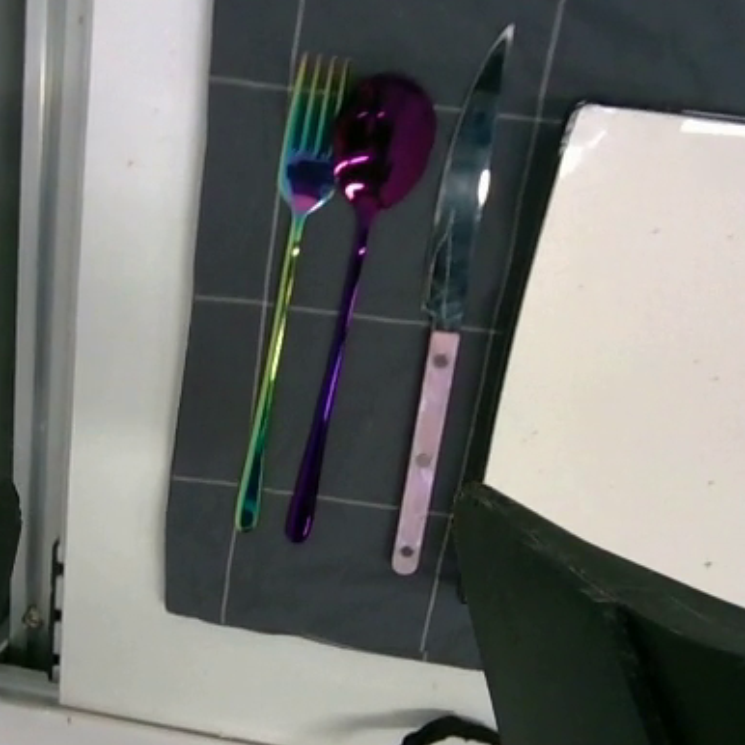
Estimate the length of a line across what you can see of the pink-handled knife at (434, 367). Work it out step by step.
Real size ≈ 22.5 cm
Opposite edges: (401, 574), (484, 57)
Size in pixels = √((484 - 401)² + (574 - 57)²) = 524 px
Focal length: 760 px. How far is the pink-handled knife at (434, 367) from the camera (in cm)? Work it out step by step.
Depth = focal length · real size / size in pixels = 760 · 22.5 / 524 = 32.6 cm
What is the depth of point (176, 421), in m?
0.354
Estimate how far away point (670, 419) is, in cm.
31.8
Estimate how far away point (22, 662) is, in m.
0.460
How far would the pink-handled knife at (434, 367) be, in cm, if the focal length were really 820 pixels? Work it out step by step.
Depth = focal length · real size / size in pixels = 820 · 22.5 / 524 = 35.2 cm
